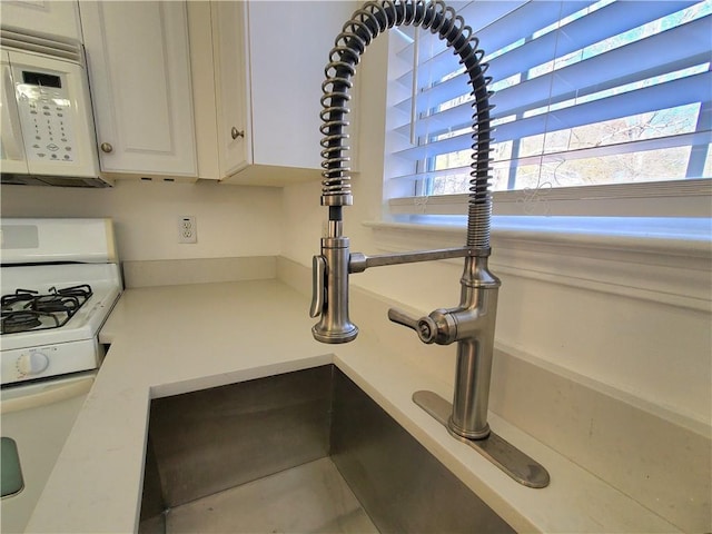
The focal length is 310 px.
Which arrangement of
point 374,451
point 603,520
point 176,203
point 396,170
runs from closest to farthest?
point 603,520 → point 374,451 → point 396,170 → point 176,203

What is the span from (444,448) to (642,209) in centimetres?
42

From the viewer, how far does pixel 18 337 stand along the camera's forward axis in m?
0.74

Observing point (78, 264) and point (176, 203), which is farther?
point (176, 203)

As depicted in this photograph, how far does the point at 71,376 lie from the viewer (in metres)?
0.80

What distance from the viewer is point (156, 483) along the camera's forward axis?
67 cm

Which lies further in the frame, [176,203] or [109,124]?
[176,203]

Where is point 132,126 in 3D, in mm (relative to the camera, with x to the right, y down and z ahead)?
(-783, -494, 1104)

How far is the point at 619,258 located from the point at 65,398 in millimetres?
1172

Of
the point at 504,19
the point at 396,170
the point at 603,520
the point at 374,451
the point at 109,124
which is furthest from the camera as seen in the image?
the point at 109,124

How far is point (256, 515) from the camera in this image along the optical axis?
0.70 m

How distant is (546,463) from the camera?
45 cm

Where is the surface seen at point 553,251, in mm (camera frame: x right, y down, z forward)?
(292, -22, 464)

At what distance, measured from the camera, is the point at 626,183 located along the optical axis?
411 mm

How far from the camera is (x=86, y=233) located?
1187 mm

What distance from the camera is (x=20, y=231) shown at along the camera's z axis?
109 centimetres

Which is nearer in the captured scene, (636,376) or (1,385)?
(636,376)

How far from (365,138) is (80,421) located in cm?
87

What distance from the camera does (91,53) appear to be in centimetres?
103

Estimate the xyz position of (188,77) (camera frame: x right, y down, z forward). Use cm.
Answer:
(-62, -70, 116)

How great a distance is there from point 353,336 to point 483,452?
0.28 meters

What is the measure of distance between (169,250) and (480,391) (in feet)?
4.87

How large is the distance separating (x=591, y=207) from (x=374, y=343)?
22.8 inches
